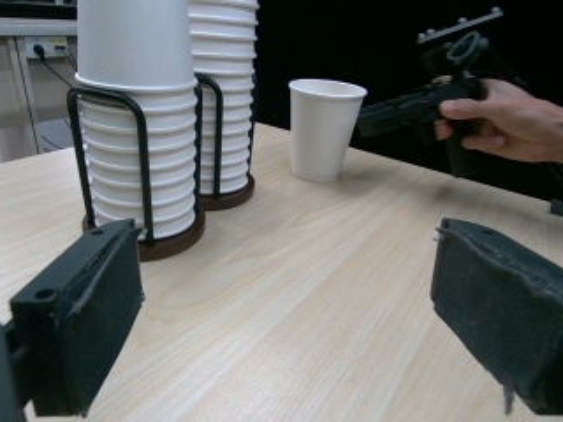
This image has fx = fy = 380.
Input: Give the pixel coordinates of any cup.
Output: (x=324, y=127)
